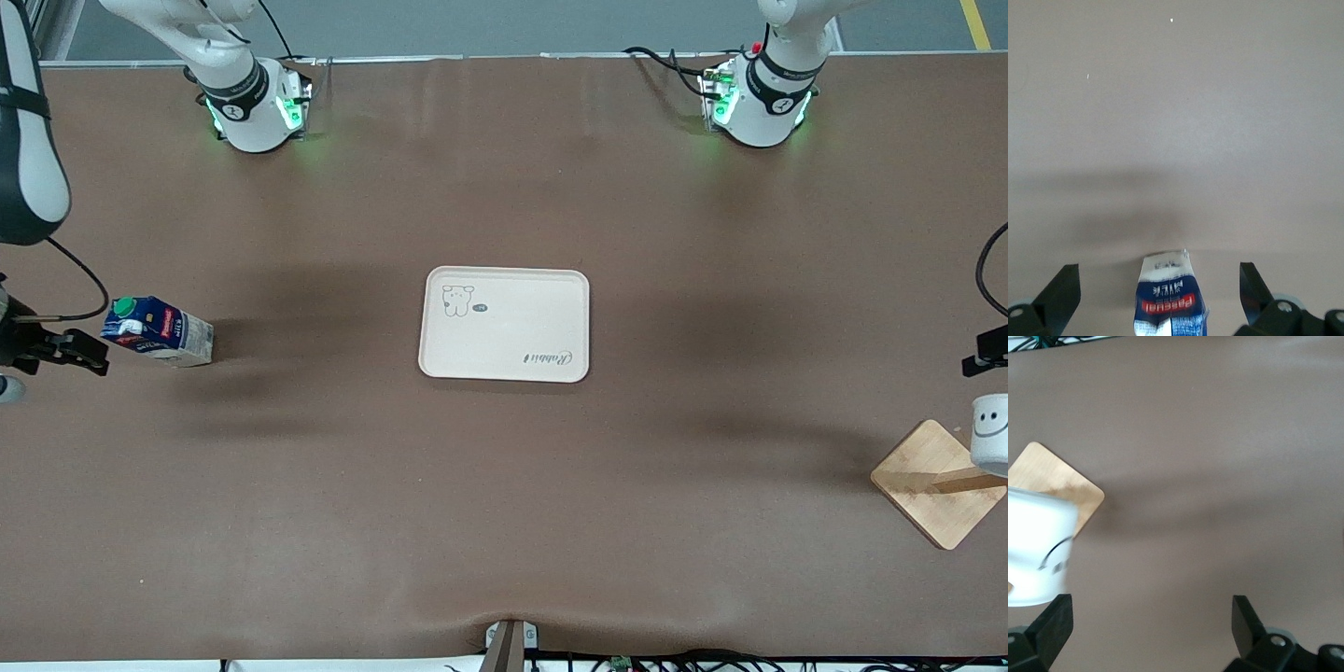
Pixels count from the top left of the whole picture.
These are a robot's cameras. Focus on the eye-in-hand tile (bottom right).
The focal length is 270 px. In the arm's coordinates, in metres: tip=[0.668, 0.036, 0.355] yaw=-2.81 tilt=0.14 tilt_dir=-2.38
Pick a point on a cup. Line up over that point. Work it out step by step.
Cup: pixel (1017, 547)
Spot straight below the gripper: (1141, 534)
Error right in the image ≈ -0.105 m
Error up in the image ≈ 0.031 m, after correcting for the viewing angle (in raw pixels, the point is below the landing spot)
Image right, in the arm's axes = (cos(yaw), sin(yaw)) = (cos(-2.81), sin(-2.81)) = (-0.946, -0.326)
Image up, in the arm's axes = (-sin(yaw), cos(yaw)) = (0.326, -0.946)
Move = error right × image right + error up × image up = -0.105 × (-0.946, -0.326) + 0.031 × (0.326, -0.946) = (0.109, 0.005) m
Target = tip + move = (0.668, 0.036) + (0.109, 0.005) = (0.777, 0.041) m
Length of the move = √(0.109² + 0.005²) = 0.109 m
Lined up before moving (within 0.02 m)? 0.109 ≥ 0.02, so no
